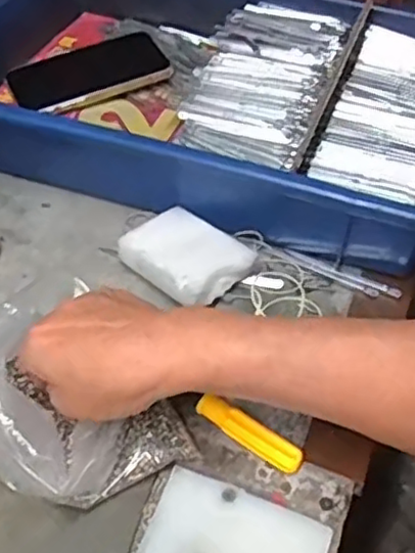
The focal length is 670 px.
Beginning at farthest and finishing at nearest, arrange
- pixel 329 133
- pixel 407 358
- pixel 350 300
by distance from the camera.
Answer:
pixel 329 133
pixel 350 300
pixel 407 358

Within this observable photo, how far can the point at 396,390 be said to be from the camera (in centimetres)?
31.8

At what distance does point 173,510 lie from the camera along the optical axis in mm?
366

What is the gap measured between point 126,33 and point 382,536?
79.3 cm

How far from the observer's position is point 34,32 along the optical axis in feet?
2.140

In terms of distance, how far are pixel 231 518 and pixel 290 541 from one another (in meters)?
0.033

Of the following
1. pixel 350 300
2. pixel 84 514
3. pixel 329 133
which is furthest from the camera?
pixel 329 133

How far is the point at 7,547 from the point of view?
14.24 inches

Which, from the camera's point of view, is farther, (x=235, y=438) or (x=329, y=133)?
(x=329, y=133)

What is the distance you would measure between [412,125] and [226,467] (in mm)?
303

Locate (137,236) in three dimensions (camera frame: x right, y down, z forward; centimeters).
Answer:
(-5.0, -2.9, 48.3)

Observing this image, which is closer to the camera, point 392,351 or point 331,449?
point 392,351

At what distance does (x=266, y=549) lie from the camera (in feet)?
1.157

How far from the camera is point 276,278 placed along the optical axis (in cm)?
48.4

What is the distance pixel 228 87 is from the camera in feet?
1.858

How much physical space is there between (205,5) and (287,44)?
138 millimetres

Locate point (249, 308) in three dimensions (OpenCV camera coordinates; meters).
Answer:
(0.030, 0.022, 0.471)

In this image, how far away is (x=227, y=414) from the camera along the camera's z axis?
1.324ft

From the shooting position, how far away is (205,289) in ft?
1.478

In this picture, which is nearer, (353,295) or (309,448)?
(309,448)

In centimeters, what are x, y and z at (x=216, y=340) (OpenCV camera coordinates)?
(0.4, 3.1, 33.2)

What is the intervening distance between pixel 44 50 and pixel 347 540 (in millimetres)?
802

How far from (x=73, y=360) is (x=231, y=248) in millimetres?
163
